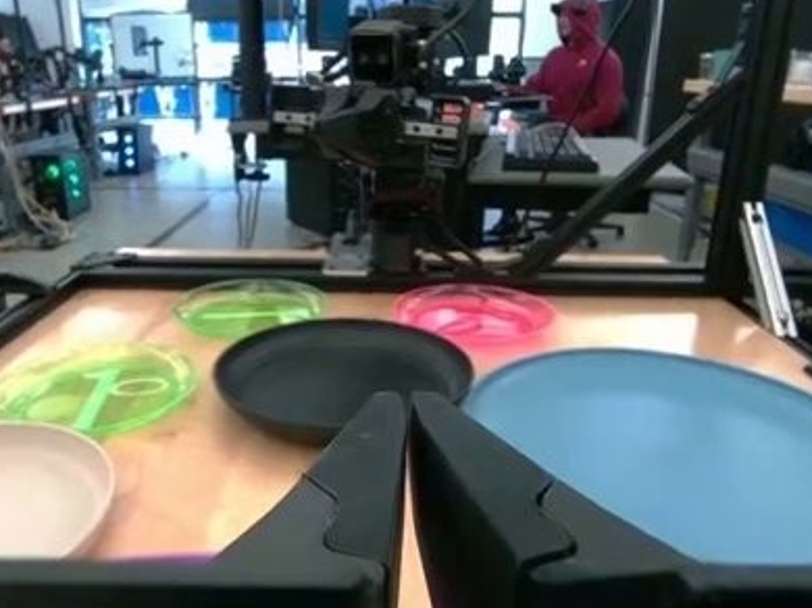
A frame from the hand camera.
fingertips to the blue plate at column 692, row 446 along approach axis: 29.1 centimeters
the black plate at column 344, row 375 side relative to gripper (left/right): left
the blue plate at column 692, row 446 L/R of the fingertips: right
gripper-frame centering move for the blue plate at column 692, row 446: right 21.8 centimeters; down 17.6 centimeters
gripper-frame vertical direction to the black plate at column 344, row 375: down
